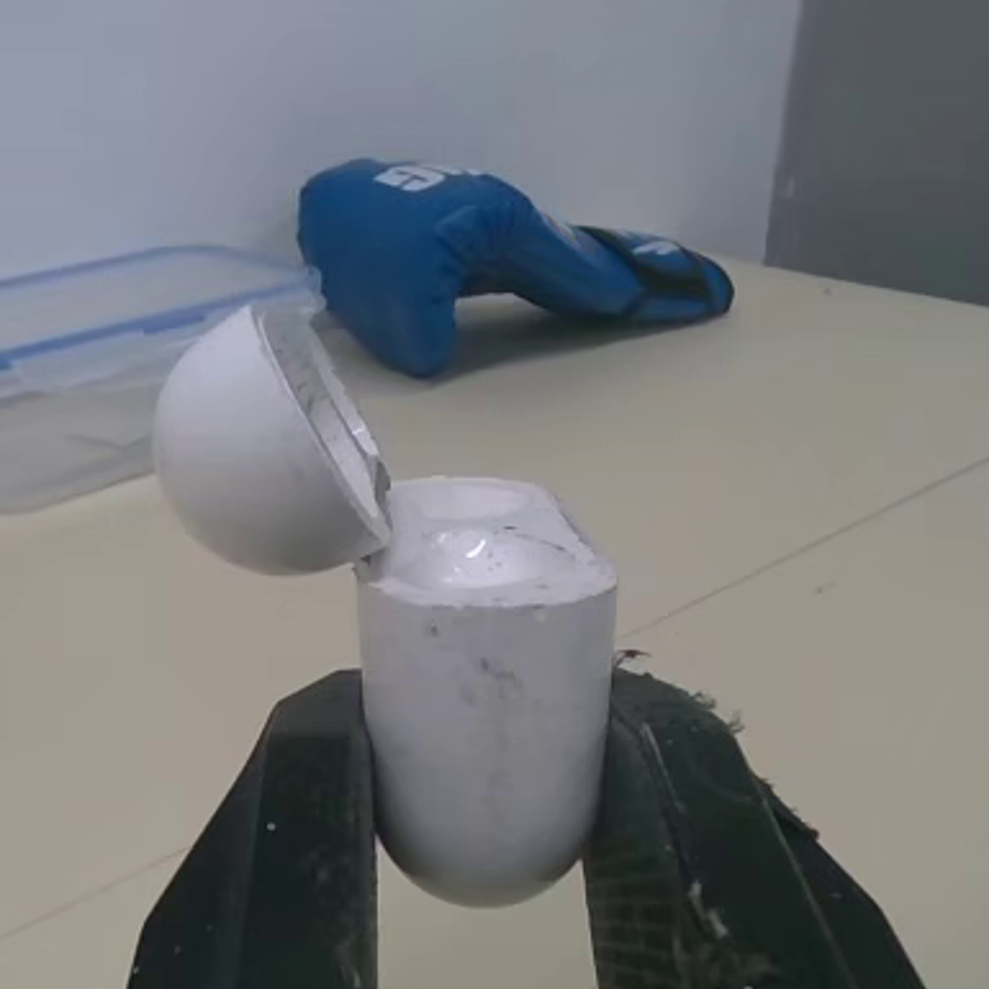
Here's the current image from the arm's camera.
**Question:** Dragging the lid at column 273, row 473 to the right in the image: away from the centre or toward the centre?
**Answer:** Toward the centre

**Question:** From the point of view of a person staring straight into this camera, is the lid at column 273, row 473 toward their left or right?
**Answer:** Right

